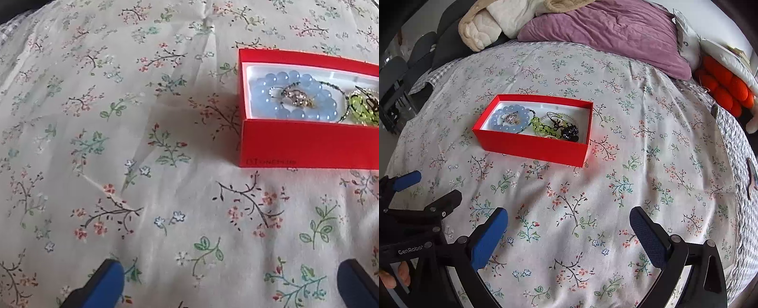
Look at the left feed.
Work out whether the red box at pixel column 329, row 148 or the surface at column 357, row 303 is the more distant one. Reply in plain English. Between the red box at pixel column 329, row 148 and the surface at column 357, row 303, the one lying at greater depth is the red box at pixel column 329, row 148.
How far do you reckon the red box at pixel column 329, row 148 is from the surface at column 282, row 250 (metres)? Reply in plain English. Between the red box at pixel column 329, row 148 and the surface at column 282, row 250, the distance is 0.086 metres.
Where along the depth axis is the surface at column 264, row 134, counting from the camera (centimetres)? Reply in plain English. The z-distance from the camera to the surface at column 264, row 134 is 16.9 centimetres.
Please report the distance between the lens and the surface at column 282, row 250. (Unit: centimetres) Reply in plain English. The distance from the camera to the surface at column 282, row 250 is 16.2 centimetres.
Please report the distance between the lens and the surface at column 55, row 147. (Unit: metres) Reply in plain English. From where the picture was taken, the surface at column 55, row 147 is about 0.244 metres away.
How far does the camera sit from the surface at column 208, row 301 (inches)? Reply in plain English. The distance between the lens and the surface at column 208, row 301 is 5.7 inches.
